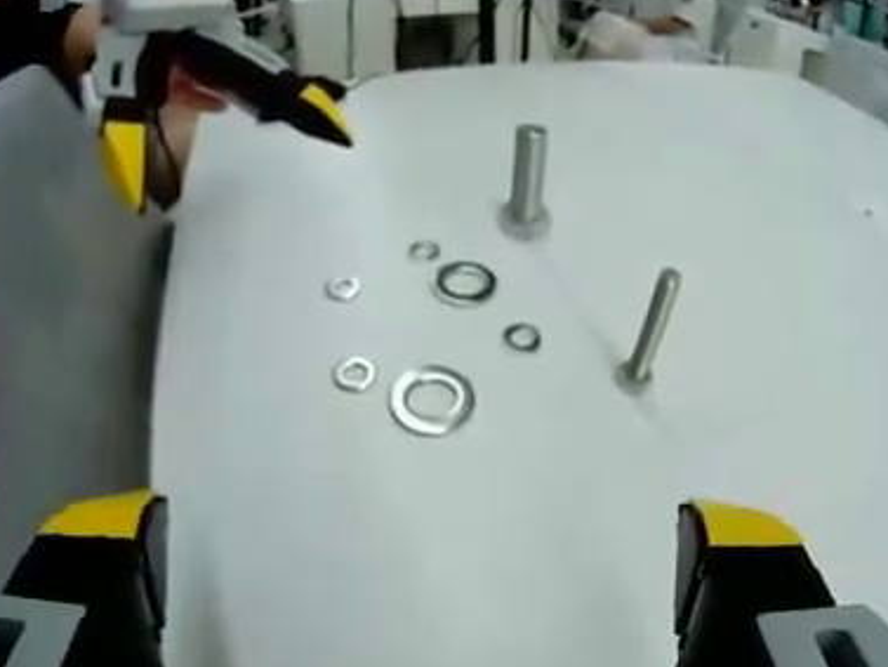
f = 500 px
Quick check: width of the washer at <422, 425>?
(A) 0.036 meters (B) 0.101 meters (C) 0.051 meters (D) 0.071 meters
(A)

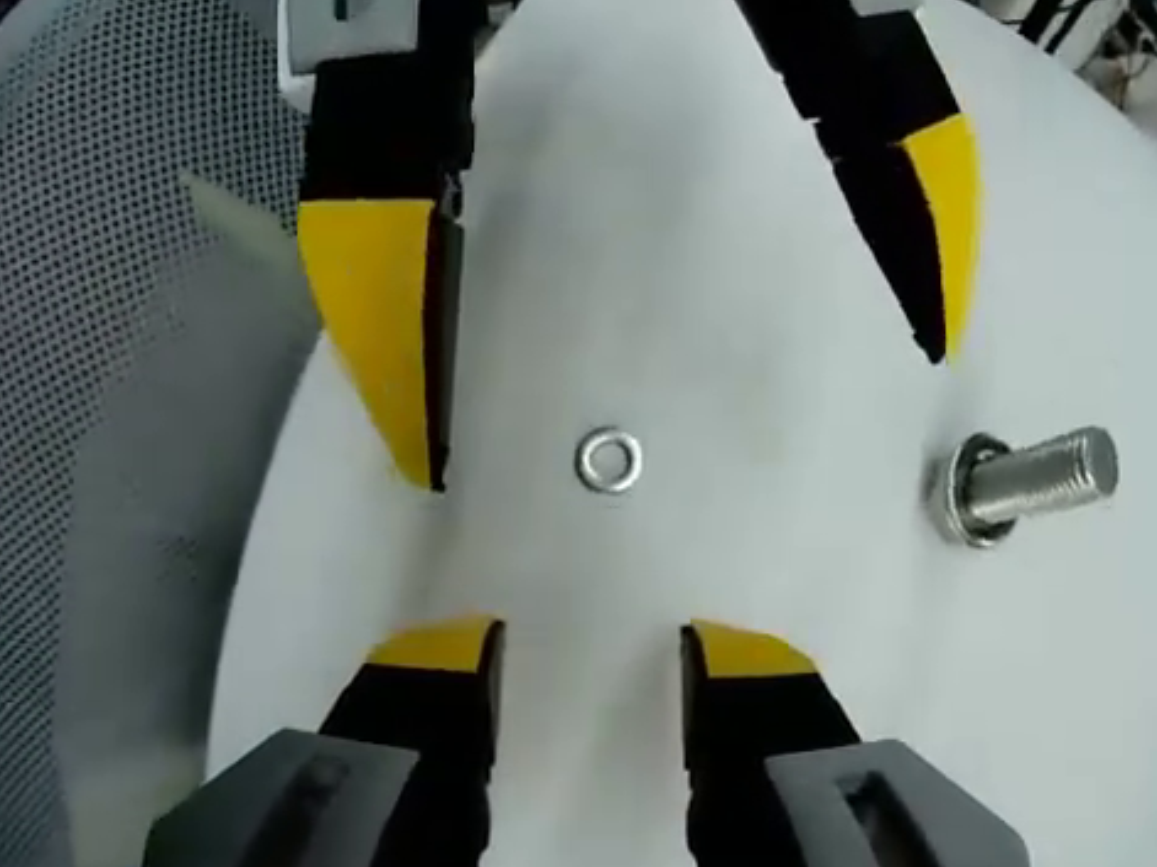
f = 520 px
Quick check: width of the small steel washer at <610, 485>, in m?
0.019 meters

